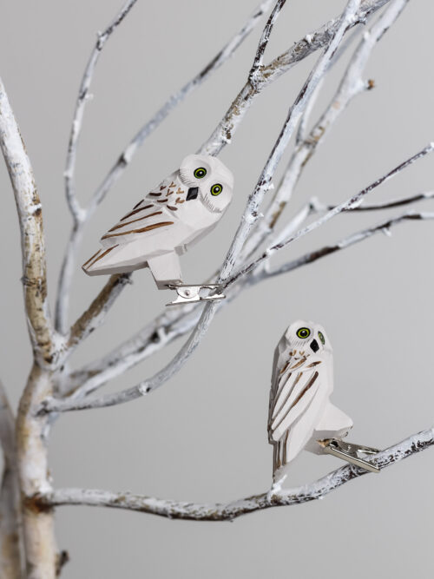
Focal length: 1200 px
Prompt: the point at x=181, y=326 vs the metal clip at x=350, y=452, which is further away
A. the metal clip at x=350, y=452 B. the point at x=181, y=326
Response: B

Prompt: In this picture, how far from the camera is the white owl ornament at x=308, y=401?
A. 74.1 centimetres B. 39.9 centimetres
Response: A

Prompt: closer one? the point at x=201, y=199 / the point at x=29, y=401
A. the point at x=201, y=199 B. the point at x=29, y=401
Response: A

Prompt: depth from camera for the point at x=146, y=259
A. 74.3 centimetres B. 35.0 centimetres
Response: A

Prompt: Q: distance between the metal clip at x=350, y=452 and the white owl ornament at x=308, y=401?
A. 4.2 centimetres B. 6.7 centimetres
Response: A

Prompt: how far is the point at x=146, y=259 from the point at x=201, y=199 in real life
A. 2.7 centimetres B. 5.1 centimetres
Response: B

